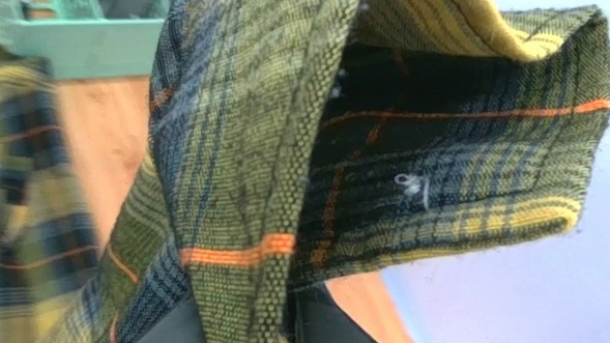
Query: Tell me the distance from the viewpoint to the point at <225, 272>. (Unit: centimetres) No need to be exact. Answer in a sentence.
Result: The distance between the lens and the point at <225, 272> is 8 cm.
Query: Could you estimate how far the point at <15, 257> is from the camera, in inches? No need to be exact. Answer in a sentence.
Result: From the lens, the point at <15, 257> is about 23 in away.
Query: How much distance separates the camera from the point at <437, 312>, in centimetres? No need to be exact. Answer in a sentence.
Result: The depth of the point at <437, 312> is 71 cm.
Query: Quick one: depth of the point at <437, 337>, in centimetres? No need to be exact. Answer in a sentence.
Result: From the viewpoint of this photo, the point at <437, 337> is 71 cm away.
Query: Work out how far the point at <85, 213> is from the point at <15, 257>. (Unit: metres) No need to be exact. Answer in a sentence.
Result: The point at <85, 213> and the point at <15, 257> sit about 0.08 m from each other.
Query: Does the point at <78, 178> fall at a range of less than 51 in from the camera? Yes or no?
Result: Yes.
